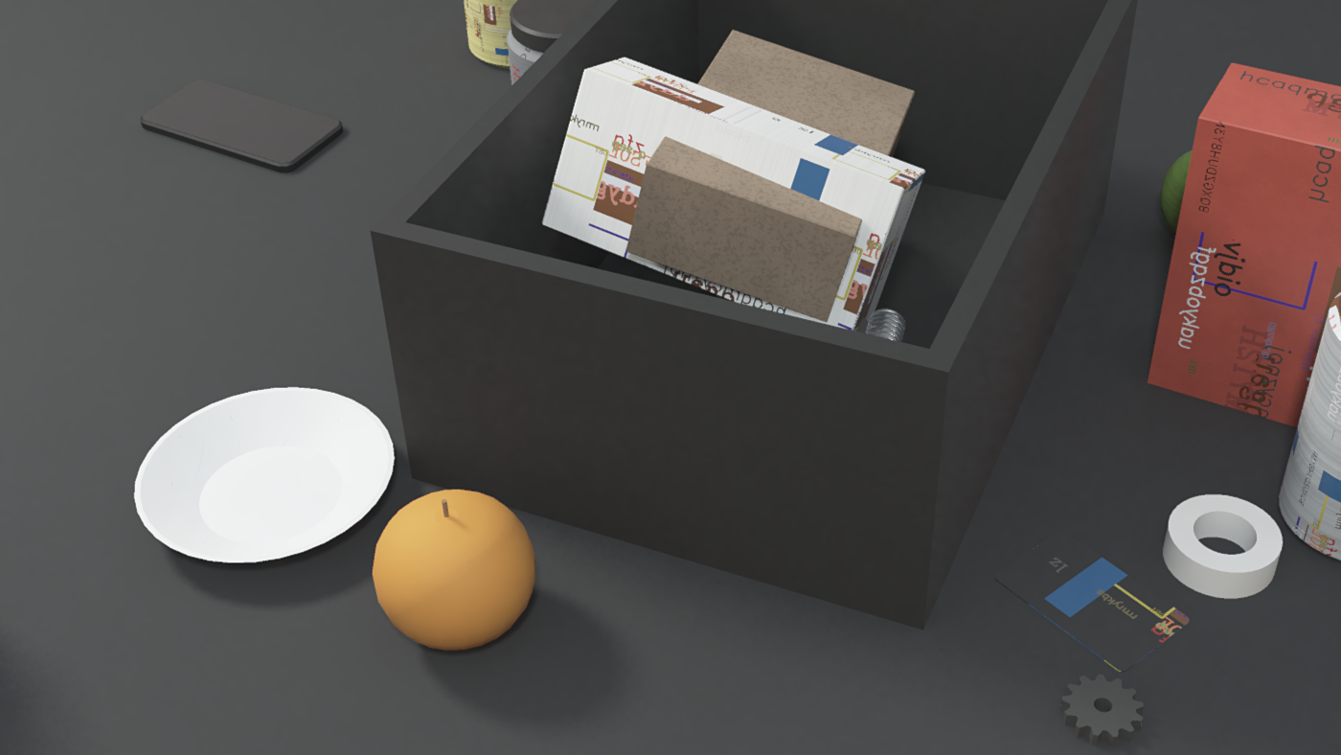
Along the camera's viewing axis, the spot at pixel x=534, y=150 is 995 mm out.
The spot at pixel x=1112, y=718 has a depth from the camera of 825 mm.
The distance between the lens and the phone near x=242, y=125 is 1261 mm.
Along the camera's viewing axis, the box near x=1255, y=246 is 935 mm out.
